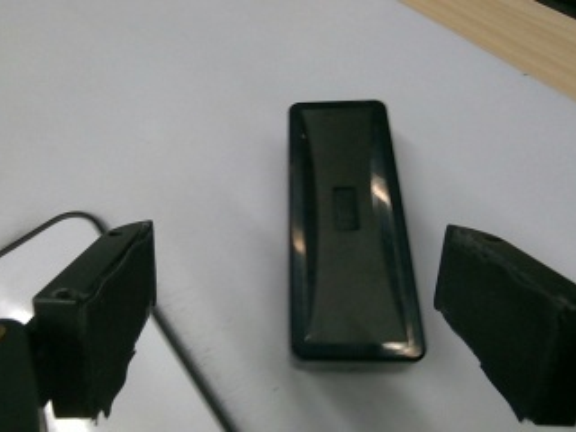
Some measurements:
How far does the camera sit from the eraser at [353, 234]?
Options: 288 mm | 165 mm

165 mm

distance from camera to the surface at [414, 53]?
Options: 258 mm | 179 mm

258 mm

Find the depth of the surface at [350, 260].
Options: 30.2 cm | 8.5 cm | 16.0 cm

16.0 cm

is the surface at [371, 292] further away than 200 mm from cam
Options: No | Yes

No

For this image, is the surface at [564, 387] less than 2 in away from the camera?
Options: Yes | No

No

